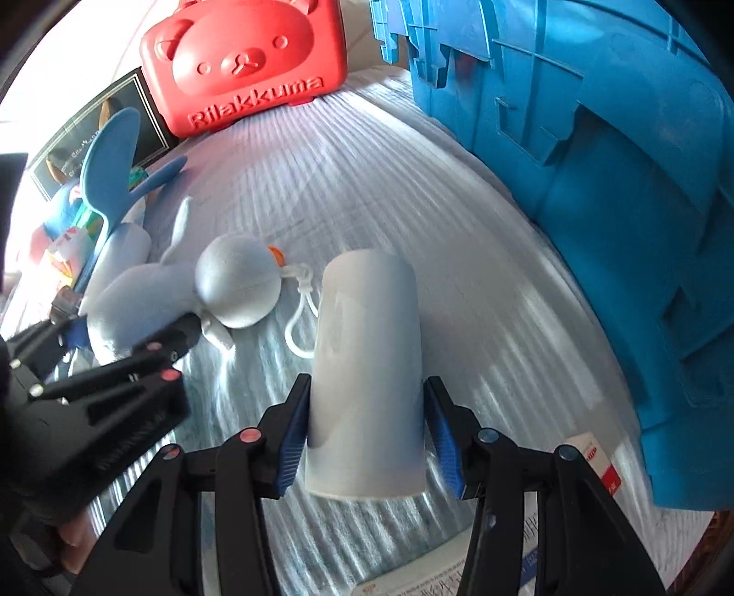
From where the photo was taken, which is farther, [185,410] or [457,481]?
[185,410]

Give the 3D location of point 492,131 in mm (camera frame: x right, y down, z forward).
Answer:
(104, -148, 183)

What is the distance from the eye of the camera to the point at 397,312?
0.110m

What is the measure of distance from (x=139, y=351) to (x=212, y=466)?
66 millimetres

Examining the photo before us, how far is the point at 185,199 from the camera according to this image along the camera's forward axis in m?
0.235

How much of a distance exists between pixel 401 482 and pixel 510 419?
0.073m

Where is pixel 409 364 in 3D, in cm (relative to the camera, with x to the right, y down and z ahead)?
(1.6, 2.0, 10.2)

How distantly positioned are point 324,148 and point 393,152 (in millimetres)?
72

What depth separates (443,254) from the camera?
171 millimetres

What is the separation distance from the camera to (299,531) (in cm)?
9.9

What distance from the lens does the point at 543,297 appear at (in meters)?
0.149

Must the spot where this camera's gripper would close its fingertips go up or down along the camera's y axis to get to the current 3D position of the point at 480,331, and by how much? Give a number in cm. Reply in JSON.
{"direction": "up", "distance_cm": 2.5}

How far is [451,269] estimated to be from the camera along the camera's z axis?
16.5cm

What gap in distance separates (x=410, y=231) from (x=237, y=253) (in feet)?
0.366

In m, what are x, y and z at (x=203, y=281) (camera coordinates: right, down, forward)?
(-0.083, -0.014, 0.126)

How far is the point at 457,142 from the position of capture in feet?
0.804

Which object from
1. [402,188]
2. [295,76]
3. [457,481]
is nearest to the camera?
[457,481]

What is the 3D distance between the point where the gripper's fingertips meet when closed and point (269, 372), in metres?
0.054

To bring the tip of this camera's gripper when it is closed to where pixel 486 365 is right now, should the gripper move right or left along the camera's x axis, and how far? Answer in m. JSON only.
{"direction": "right", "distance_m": 0.061}

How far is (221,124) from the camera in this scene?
31.8 centimetres

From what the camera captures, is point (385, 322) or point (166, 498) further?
point (385, 322)

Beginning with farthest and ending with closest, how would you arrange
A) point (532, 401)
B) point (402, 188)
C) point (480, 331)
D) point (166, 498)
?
point (402, 188) > point (480, 331) > point (532, 401) > point (166, 498)

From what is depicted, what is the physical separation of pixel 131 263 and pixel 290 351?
0.159 m

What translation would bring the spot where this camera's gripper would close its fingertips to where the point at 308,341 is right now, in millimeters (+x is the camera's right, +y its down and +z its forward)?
(-32, -20, 20)

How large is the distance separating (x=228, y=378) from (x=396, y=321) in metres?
0.099

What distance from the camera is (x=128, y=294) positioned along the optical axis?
109 millimetres
